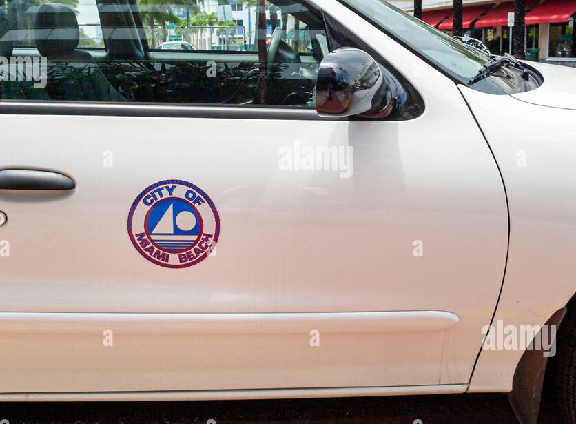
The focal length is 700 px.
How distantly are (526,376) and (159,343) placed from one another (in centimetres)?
108

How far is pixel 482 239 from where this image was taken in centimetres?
185

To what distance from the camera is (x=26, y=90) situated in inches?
77.0

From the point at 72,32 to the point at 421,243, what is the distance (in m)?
1.25

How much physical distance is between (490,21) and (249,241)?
4163 centimetres

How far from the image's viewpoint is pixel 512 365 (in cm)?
201

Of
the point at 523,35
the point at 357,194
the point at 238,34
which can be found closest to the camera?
the point at 357,194

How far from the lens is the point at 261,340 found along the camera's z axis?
6.34ft

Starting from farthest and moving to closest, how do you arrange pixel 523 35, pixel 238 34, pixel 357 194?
pixel 523 35 → pixel 238 34 → pixel 357 194

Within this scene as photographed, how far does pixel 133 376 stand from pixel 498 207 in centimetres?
110

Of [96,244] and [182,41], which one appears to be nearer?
[96,244]

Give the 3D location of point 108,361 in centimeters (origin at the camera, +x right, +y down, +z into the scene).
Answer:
(-49, 41, 196)

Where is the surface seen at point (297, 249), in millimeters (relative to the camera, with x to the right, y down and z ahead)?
(25, 100, 1857)

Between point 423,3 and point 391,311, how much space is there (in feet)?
164

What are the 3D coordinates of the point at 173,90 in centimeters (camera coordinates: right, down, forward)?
(-34, -36, 207)

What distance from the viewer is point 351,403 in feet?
8.98

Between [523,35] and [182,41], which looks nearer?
[182,41]

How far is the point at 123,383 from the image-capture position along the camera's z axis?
1.99 m

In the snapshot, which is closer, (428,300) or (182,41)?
(428,300)

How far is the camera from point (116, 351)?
6.36ft

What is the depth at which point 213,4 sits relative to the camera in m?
2.13

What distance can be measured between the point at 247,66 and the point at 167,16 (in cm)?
35

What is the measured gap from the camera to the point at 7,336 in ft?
6.29
